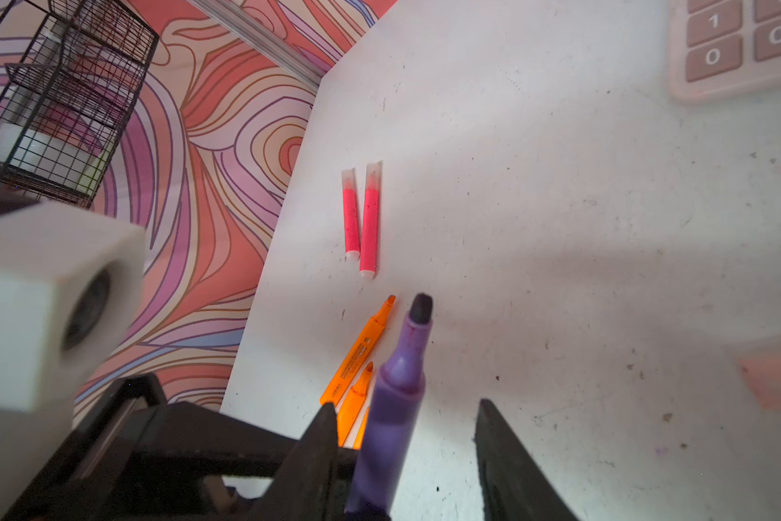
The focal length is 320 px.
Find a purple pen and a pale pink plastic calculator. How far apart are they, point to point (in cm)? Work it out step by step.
Purple pen: pixel (398, 394), depth: about 8.8 cm
Pale pink plastic calculator: pixel (769, 17), depth: about 13.1 cm
Difference across the image: about 19.9 cm
Depth difference = 13.1 - 8.8 = 4.3 cm
Straight-line distance = sqrt(difference across the image^2 + depth difference^2) = sqrt(19.9^2 + 4.3^2) = 20.4 cm
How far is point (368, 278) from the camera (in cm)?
32.1
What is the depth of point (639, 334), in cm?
14.3
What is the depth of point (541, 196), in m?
0.203
